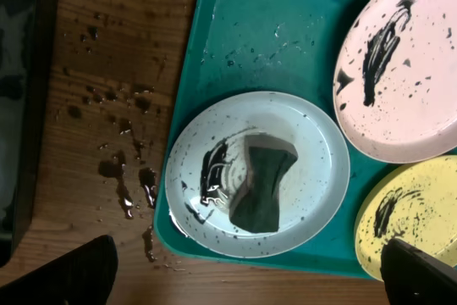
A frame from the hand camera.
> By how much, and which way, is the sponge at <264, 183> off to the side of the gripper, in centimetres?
Should be 1.4 cm right.
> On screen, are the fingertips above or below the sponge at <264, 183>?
In the image, the fingertips are below the sponge at <264, 183>.
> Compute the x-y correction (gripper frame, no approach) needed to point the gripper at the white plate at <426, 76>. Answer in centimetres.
Move 17.3 cm right and 2.2 cm up.
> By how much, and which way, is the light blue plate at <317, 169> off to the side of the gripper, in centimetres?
Should be 7.4 cm right.
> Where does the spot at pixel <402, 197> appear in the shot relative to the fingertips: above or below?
In the shot, the spot at pixel <402, 197> is above the fingertips.
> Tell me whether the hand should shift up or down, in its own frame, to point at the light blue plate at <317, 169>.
The gripper should go down.
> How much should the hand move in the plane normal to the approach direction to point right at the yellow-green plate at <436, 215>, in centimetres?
Move 24.1 cm right and 15.5 cm down.
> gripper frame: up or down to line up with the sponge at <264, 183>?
Move the gripper down.
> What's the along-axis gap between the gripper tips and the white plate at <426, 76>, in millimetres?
202 mm in the pointing direction.
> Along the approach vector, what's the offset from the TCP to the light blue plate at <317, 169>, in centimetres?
Still 19.1 cm.
